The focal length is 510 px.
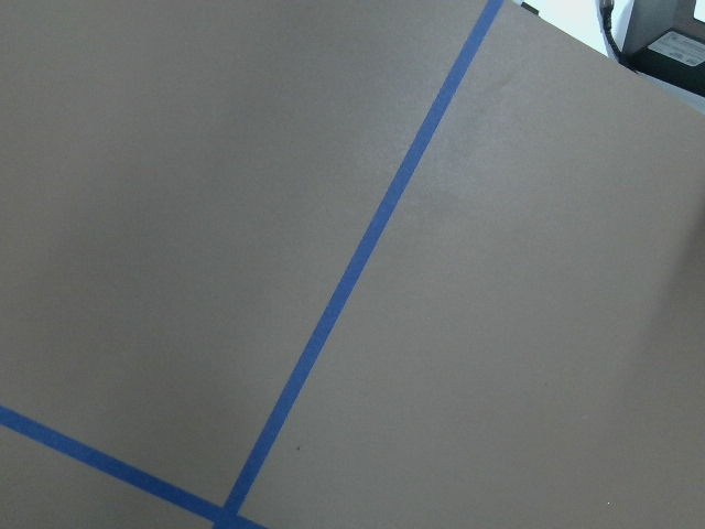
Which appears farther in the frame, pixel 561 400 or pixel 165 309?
pixel 561 400

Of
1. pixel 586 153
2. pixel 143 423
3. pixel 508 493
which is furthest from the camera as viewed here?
pixel 586 153

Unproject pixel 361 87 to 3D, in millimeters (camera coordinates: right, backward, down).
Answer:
(6, -354, -122)

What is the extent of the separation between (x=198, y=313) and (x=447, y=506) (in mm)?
209

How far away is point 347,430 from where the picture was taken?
0.335m

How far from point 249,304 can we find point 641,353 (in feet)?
0.922

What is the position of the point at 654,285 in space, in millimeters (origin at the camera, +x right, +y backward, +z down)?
(221, -373, 17)

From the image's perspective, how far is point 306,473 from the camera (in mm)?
330

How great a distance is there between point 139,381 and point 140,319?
0.039 m

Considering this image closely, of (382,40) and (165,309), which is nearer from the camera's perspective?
(165,309)

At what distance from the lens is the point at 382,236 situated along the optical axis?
348 mm

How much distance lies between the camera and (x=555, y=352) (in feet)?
1.178

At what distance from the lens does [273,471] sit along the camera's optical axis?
0.327 meters

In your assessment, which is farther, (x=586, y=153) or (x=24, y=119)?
(x=586, y=153)

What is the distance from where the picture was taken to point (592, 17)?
456mm

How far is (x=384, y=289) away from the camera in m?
0.346

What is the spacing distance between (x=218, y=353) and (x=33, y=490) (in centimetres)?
13.5

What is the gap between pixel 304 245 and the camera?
341 mm

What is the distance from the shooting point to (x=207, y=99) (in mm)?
339

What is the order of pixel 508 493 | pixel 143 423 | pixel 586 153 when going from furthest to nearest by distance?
pixel 586 153, pixel 508 493, pixel 143 423

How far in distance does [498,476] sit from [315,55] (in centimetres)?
31.4

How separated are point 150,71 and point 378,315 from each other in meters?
0.222

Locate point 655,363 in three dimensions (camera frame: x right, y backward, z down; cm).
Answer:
(21.9, -36.9, 7.3)
